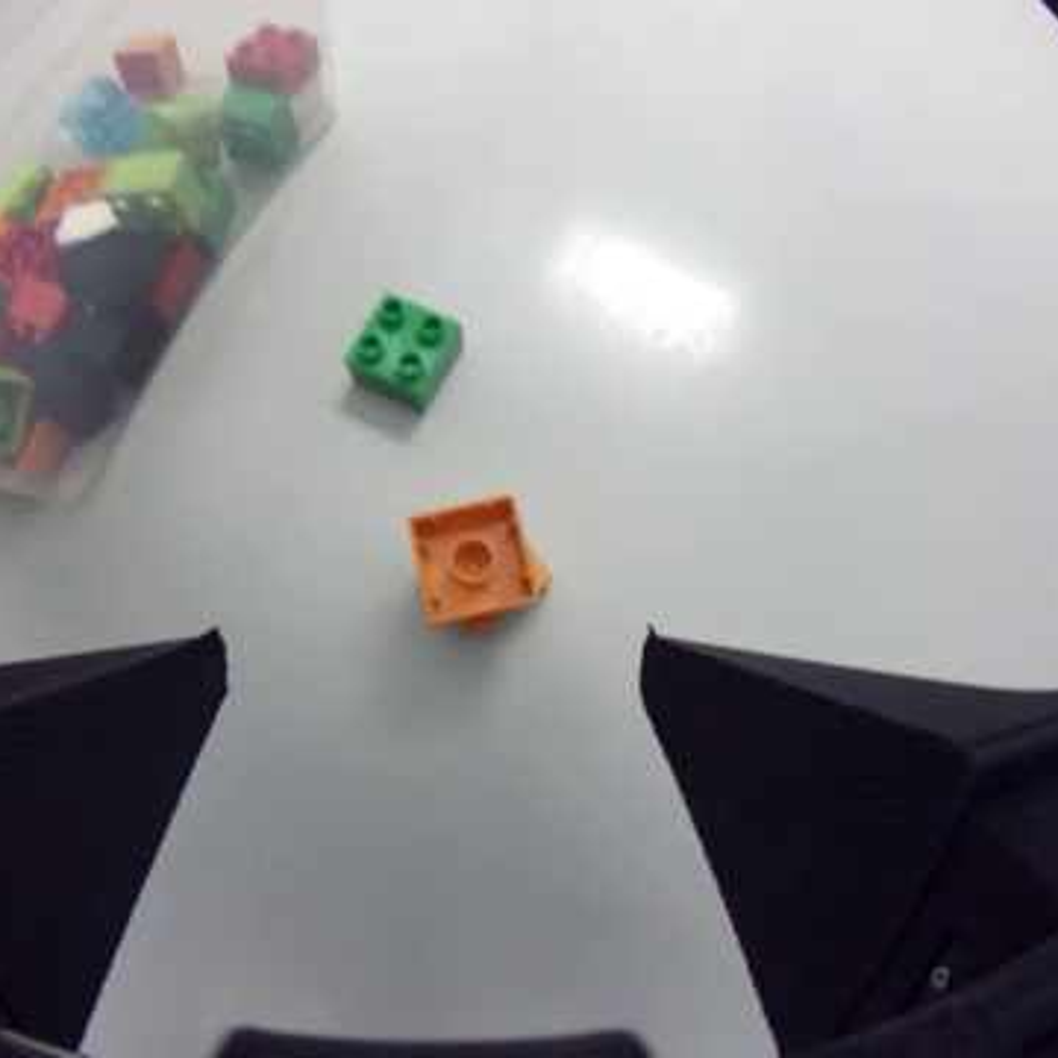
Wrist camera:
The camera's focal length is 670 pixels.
The green brick at 409,342 is approximately 3.3 centimetres in width.
Comparing the green brick at 409,342 with the orange two-by-two plastic duplo brick at 480,568, the nearer to the camera is the orange two-by-two plastic duplo brick.
Width-wise, the orange two-by-two plastic duplo brick at 480,568 comes in at 3.3 centimetres.
